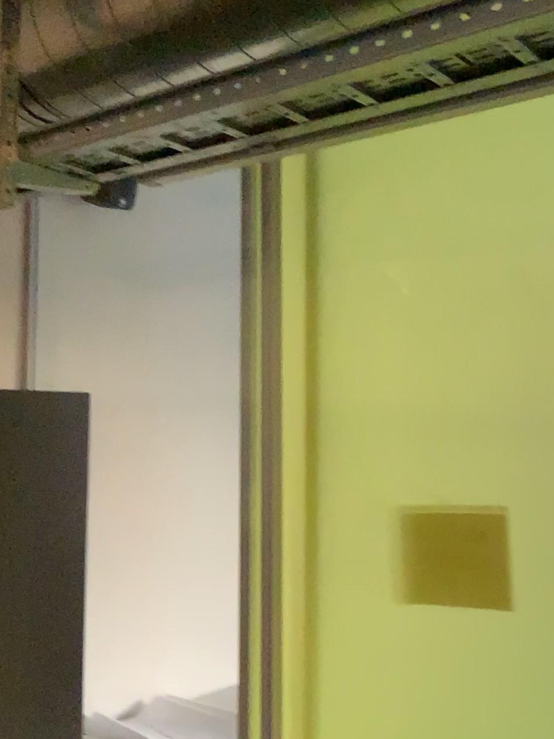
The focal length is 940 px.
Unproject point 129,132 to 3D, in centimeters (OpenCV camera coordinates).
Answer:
(-29, -47, 186)

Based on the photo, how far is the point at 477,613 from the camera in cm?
209

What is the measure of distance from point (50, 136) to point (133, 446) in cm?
186

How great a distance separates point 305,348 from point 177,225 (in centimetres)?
149

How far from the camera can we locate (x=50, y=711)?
8.42 feet

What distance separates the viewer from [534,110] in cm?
206

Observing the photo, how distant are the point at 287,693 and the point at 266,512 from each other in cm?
46

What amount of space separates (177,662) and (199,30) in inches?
100

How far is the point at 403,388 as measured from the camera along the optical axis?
2.24 meters

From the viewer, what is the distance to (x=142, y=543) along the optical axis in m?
3.68

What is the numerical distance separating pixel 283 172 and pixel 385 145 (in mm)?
308

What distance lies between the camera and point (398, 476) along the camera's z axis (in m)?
2.24

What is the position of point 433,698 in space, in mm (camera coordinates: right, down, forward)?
(359, 749, 2145)

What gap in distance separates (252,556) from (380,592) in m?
0.39

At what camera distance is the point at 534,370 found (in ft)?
6.68

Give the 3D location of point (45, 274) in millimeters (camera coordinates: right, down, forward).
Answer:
(-816, -339, 3351)

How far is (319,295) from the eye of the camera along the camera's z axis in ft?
7.93

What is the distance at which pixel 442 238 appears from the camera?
7.21ft
